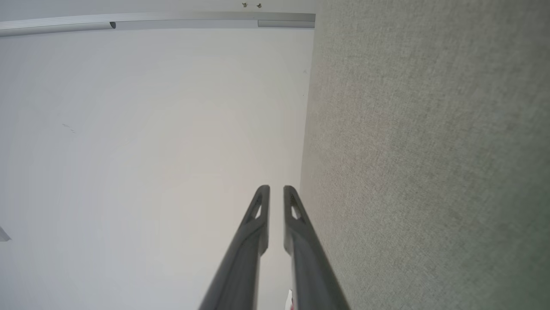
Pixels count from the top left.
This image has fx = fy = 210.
please estimate depth for the point at [389, 162]
Report lengths in inches. No need to be exact. Tell me briefly.
Maybe 6 in.

Where along the depth axis is the point at [255, 144], counting from the camera? Report lengths in inches. No need to be exact. Tell me briefly.
Close to 26 in.

Please estimate how far the point at [334, 57] lies from the point at [389, 162]. Report lengths in inches. No need to be exact. Answer in a sentence.
I get 6 in.

Of the two, the point at [378, 168] and the point at [410, 224], which is closest to the camera? Answer in a sentence.
The closer one is the point at [410, 224].

